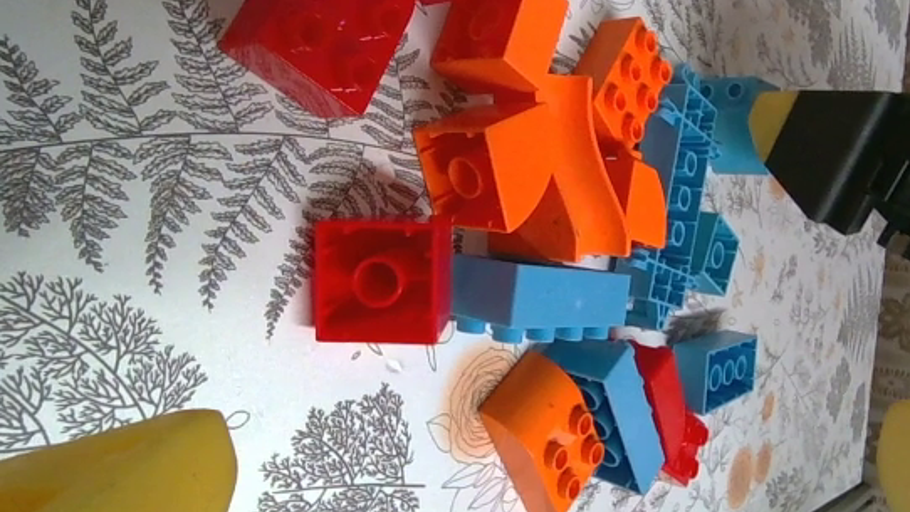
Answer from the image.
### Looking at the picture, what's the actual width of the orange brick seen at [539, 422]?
3.6 centimetres.

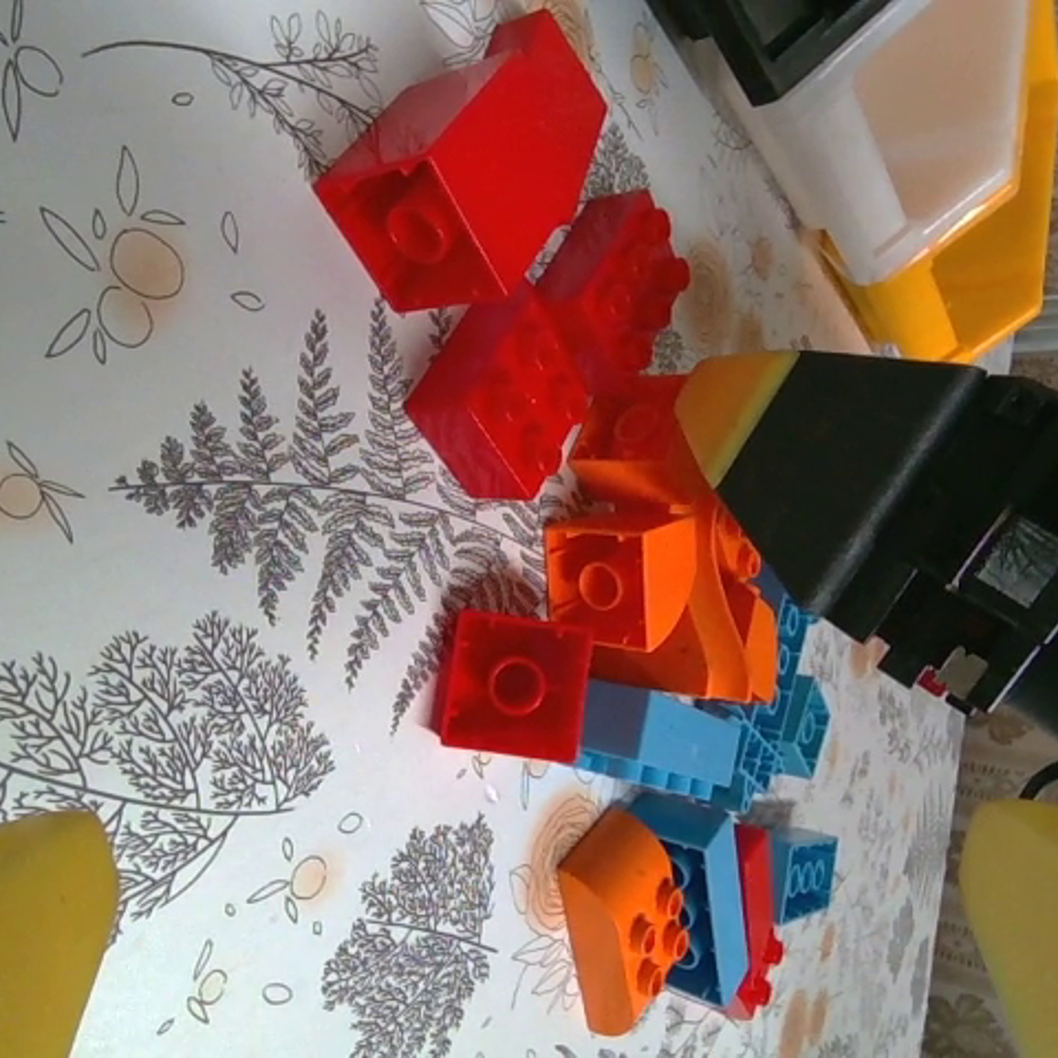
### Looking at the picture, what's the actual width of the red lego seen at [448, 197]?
4.3 centimetres.

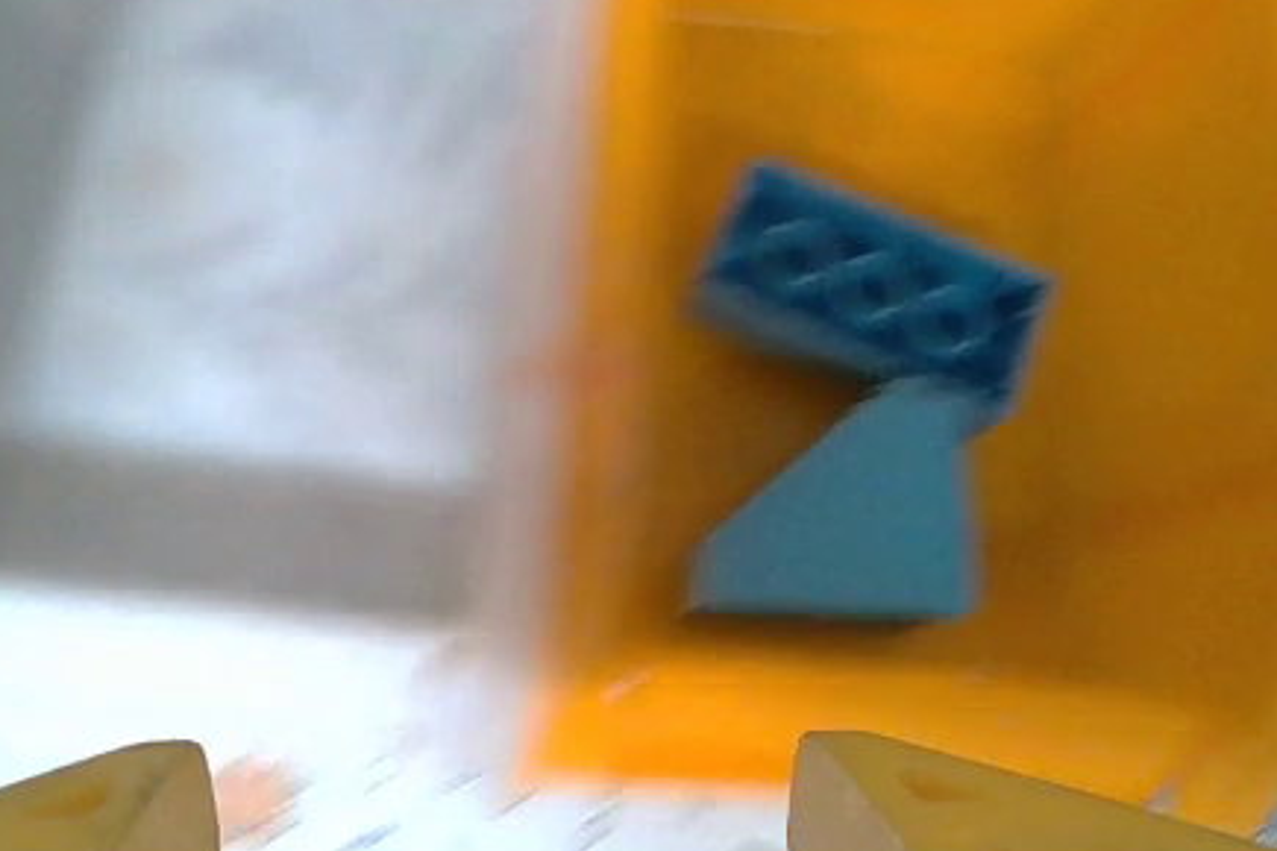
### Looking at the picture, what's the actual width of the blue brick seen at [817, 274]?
3.2 centimetres.

